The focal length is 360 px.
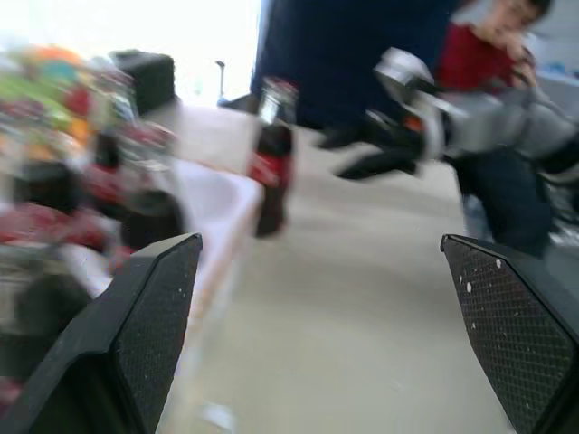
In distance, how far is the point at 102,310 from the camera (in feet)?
0.20

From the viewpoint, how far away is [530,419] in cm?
6.5

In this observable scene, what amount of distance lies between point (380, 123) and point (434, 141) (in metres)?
0.06

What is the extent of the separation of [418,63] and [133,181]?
0.32 m

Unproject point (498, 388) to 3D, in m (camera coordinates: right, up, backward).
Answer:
(0.045, -0.037, -0.076)

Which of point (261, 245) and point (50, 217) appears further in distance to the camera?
point (261, 245)

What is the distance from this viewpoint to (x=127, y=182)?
21.6 centimetres

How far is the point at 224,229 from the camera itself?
276mm

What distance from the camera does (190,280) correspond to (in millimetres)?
95

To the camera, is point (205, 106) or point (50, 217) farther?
point (205, 106)

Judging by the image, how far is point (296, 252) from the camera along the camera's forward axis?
0.42 meters

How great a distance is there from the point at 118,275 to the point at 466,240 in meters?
0.08

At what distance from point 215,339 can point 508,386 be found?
0.880ft

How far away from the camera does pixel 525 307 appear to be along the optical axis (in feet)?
0.22

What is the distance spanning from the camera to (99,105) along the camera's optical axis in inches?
10.75

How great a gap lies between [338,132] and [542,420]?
38.7 cm

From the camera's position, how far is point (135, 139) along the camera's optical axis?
195mm

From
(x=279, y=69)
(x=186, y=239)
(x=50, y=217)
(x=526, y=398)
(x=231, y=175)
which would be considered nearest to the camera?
(x=526, y=398)

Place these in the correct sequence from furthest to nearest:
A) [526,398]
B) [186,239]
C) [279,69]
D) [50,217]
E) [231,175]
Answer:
[279,69]
[231,175]
[50,217]
[186,239]
[526,398]

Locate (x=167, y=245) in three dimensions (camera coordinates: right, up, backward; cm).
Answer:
(-2.9, -0.7, -8.6)

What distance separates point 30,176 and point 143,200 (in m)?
0.09

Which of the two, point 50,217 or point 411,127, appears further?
point 411,127

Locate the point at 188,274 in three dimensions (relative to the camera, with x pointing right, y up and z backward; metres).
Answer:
(-0.026, -0.015, -0.093)
